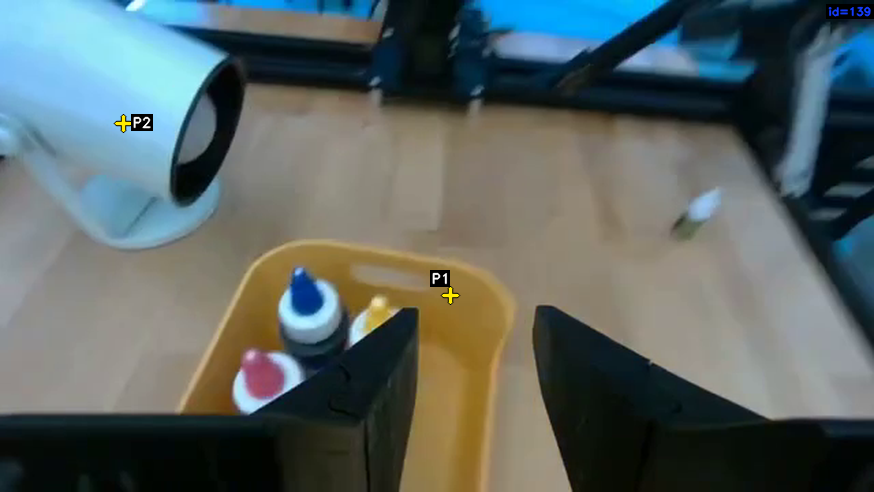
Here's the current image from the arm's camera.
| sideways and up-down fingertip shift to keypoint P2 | Left: 190 millimetres, up: 38 millimetres. |
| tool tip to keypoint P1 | 154 millimetres. |
